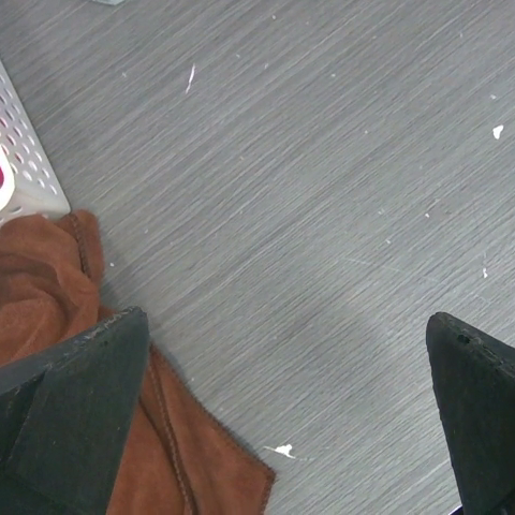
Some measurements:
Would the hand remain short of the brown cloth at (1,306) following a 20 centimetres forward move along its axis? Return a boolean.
False

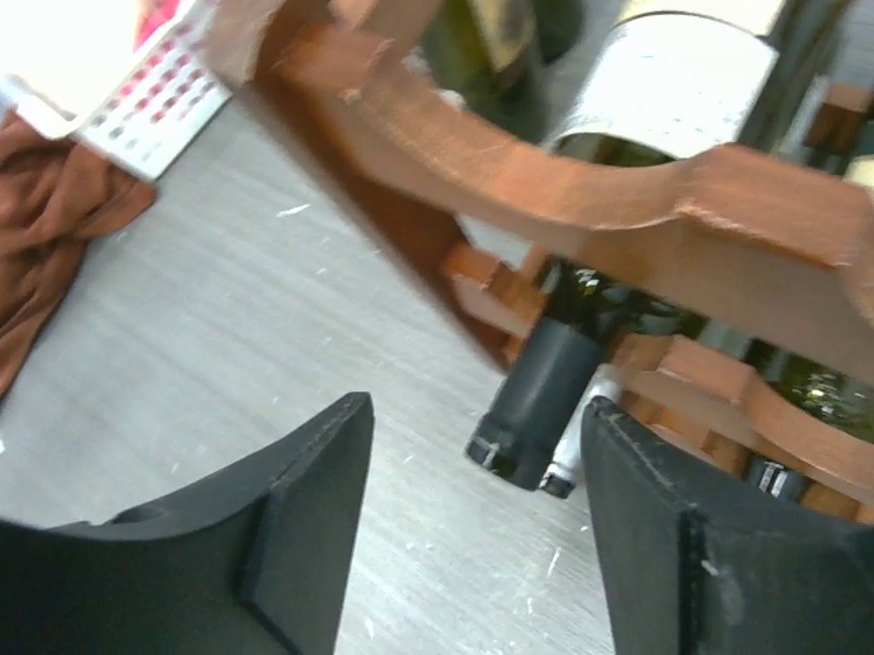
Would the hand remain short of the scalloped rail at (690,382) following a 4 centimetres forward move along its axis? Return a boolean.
False

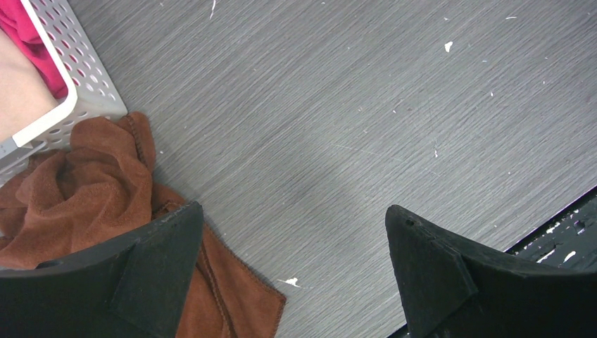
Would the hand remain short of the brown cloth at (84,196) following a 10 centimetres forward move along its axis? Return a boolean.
False

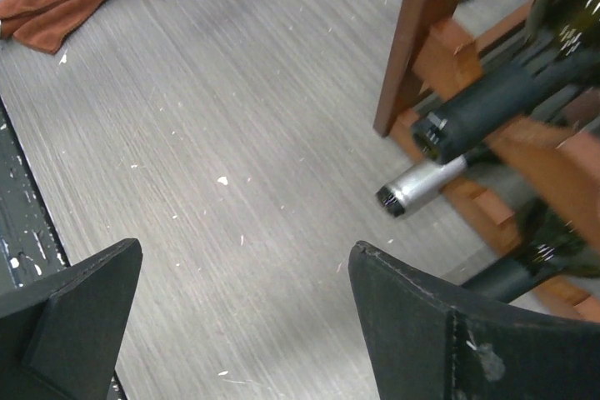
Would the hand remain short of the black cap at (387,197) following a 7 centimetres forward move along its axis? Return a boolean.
True

